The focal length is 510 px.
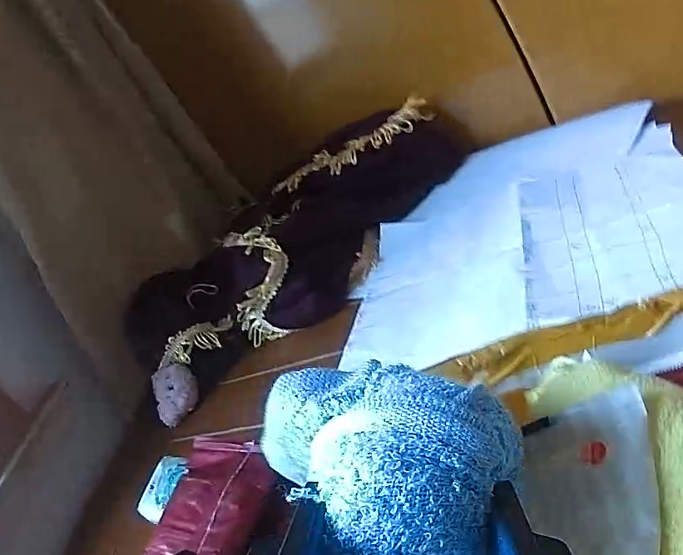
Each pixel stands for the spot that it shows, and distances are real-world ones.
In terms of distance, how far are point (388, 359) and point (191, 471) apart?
15.7cm

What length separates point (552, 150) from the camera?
1.519ft

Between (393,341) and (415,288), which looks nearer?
(393,341)

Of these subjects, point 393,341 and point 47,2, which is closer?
point 393,341

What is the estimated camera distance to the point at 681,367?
192 mm

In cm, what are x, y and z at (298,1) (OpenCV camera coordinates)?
(-5.7, -31.7, 52.6)

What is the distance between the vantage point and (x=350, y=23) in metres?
0.527

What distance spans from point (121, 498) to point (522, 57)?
23.29 inches

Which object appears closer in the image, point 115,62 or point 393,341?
point 393,341

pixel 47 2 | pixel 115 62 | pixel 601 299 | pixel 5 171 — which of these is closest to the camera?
pixel 601 299

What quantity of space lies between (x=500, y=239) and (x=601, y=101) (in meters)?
0.246

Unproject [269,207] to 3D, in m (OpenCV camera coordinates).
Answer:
(-0.079, -0.078, 0.560)

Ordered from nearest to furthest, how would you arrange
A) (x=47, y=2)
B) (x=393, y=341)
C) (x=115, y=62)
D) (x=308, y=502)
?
(x=308, y=502) < (x=393, y=341) < (x=47, y=2) < (x=115, y=62)

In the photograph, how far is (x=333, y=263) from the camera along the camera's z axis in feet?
1.533

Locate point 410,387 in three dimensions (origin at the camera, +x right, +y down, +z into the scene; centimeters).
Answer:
(1.7, 2.6, 12.1)

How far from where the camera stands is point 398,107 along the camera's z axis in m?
0.529

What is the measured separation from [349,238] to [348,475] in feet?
1.292

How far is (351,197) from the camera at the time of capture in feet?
1.685

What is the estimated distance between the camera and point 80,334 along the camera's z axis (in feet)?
1.519

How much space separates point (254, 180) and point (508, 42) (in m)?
0.369

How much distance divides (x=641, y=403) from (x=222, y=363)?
0.405m

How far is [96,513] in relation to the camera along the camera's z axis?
0.414 metres

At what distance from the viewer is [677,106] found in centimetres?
42.2
